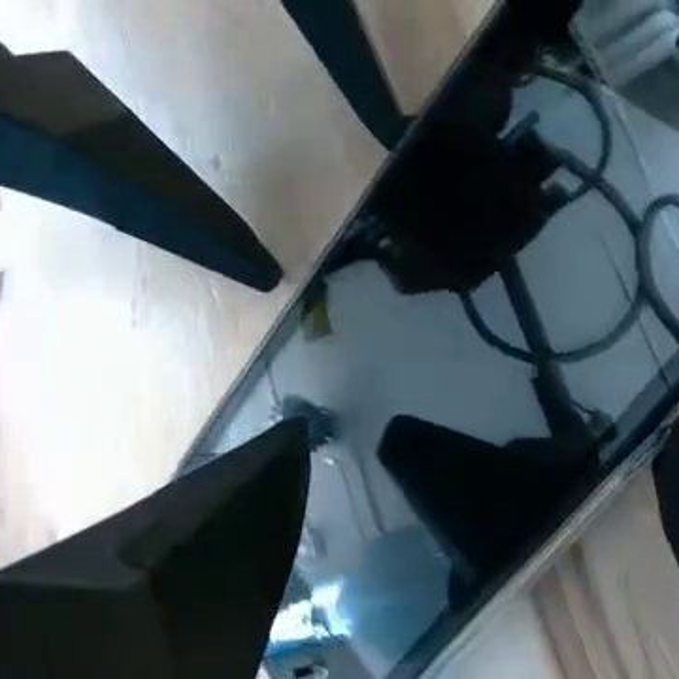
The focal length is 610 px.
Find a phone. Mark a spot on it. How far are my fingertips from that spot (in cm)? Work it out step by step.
Where the fingertips would meet: at (492, 443), depth ≈ 10.9 cm
Phone: at (645, 153), depth ≈ 10.3 cm
Ahead = object depth - fingertip depth = 10.3 - 10.9 = -0.6 cm
Right of the fingertips ≈ 2.5 cm
Down from the fingertips ≈ -5.0 cm
Distance = sqrt(ahead^2 + right^2 + down^2) = sqrt((-0.6)^2 + 2.5^2 + (-5.0)^2) = 5.6 cm
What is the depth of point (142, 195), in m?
0.109
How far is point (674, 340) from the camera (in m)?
0.099
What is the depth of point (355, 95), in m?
0.129
